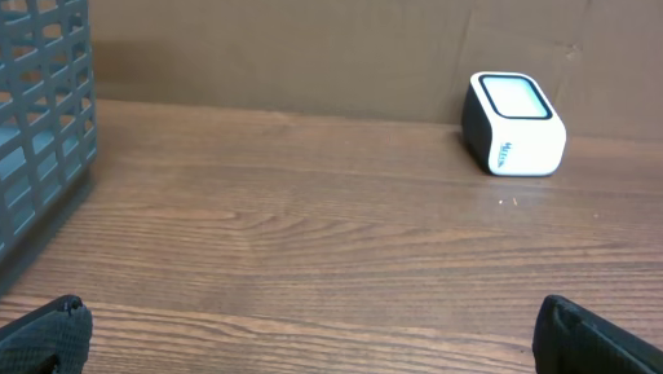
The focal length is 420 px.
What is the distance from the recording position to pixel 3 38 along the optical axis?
235mm

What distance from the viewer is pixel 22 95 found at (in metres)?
0.260

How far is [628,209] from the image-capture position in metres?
0.470

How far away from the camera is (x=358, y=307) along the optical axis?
1.051ft

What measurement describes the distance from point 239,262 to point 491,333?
19.9 cm

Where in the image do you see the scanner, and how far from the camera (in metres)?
(516, 126), 0.482 metres

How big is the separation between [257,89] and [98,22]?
0.244 m

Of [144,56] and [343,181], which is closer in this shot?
[343,181]

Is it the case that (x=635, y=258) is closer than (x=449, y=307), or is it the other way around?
(x=449, y=307)

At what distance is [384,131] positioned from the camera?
0.591 meters

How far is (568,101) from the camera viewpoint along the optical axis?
24.13 inches

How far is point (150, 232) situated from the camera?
369mm

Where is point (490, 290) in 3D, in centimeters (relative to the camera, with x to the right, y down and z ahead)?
(12.7, 8.3, 34.7)

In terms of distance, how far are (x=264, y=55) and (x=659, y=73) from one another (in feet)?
1.780

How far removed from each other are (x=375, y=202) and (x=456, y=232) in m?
0.085

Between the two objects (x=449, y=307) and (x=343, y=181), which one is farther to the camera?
(x=343, y=181)

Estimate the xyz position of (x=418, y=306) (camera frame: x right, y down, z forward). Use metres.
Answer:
(0.065, 0.090, 0.326)

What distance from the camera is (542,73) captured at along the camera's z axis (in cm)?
59.2
